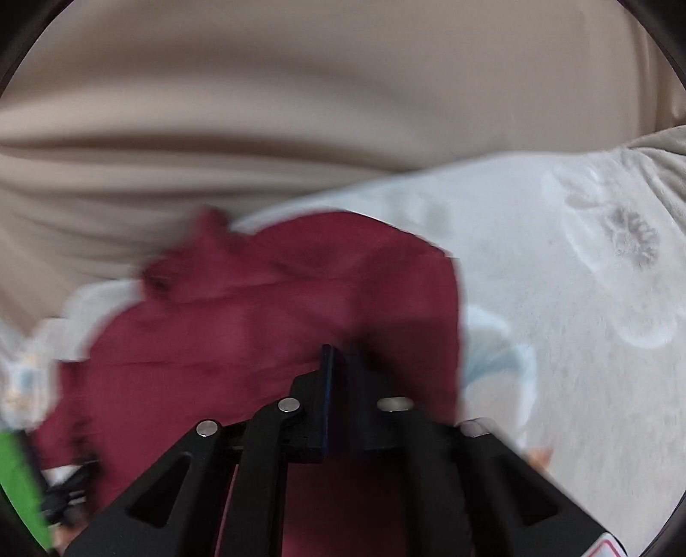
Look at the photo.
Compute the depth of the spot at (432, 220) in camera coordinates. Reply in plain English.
The z-distance from the camera to the spot at (432, 220) is 19.7 cm.
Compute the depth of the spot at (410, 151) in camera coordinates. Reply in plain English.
The z-distance from the camera to the spot at (410, 151) is 22.2 cm.
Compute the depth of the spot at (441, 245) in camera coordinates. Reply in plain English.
The z-distance from the camera to the spot at (441, 245) is 18.4 cm.
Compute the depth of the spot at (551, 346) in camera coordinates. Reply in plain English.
The z-distance from the camera to the spot at (551, 346) is 12.2 cm.
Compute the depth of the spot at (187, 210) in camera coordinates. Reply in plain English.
The z-distance from the camera to the spot at (187, 210) is 24.7 cm.
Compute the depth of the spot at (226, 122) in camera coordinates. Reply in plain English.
The z-distance from the camera to the spot at (226, 122) is 17.1 cm.
